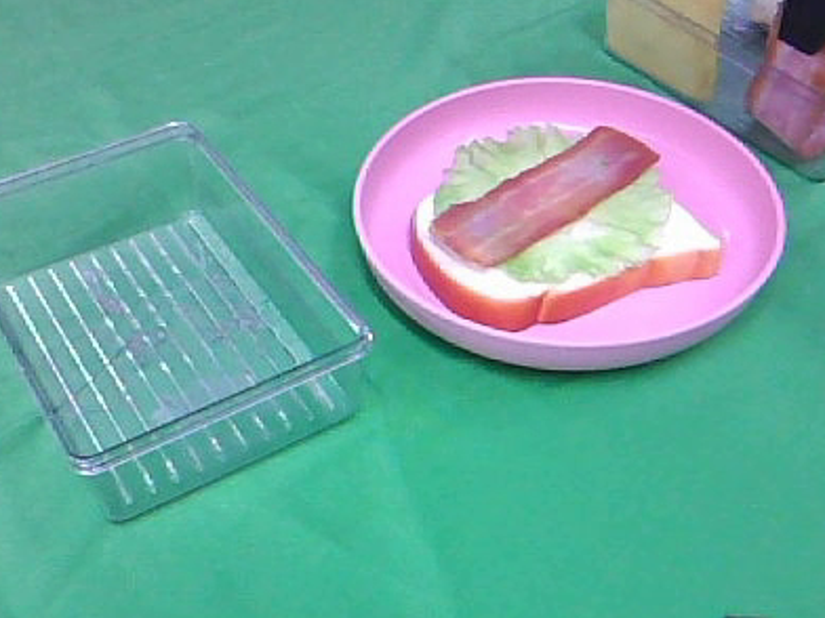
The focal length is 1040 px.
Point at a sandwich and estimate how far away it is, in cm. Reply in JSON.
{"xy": [548, 223], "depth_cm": 50.7}
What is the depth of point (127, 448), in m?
0.398
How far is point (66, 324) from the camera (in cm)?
51.0
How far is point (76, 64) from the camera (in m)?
0.667
